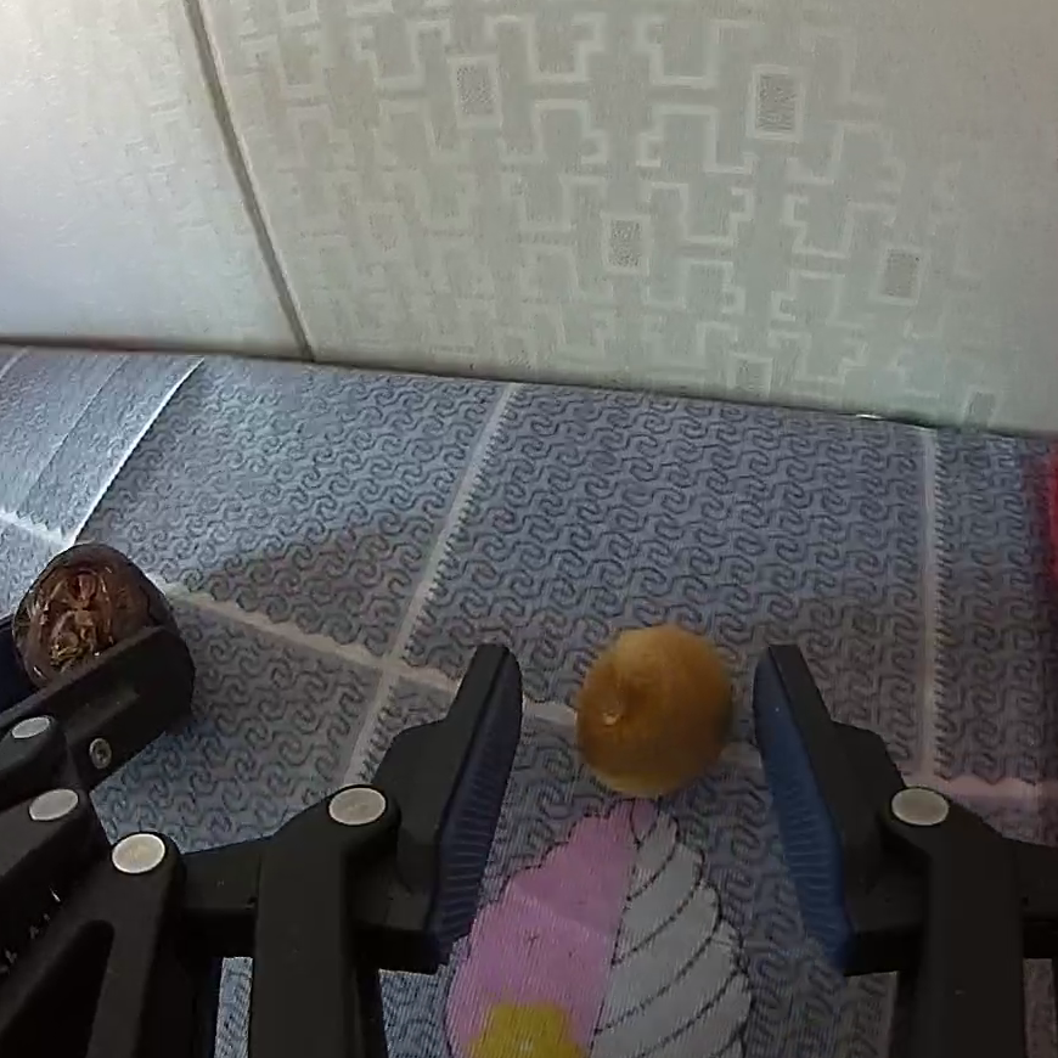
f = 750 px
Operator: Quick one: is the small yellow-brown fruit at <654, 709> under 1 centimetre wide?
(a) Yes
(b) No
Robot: b
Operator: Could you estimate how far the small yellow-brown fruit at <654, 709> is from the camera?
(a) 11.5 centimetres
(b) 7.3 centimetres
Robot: a
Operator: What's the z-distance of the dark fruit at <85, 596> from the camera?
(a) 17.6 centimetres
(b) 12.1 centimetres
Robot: b
